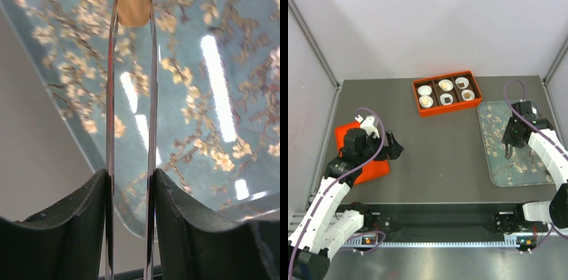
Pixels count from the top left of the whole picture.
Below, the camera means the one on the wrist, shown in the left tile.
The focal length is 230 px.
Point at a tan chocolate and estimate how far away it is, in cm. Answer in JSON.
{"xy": [133, 12], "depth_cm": 14.7}
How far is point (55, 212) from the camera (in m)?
0.079
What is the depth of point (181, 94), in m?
0.232
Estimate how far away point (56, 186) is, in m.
0.293
